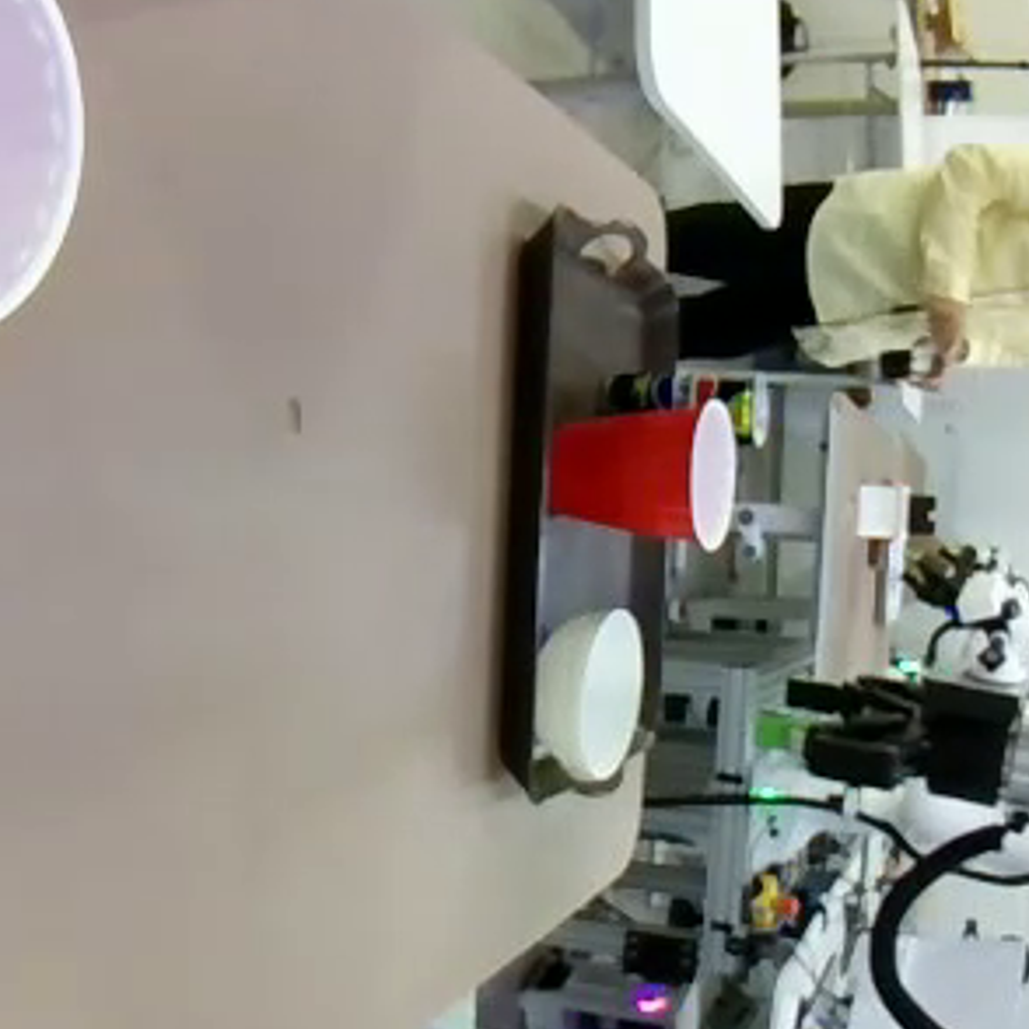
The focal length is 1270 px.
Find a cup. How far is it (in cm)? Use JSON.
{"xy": [652, 477], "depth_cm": 79.6}
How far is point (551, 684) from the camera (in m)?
0.80
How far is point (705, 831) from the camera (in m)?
2.62
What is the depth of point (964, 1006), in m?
2.32
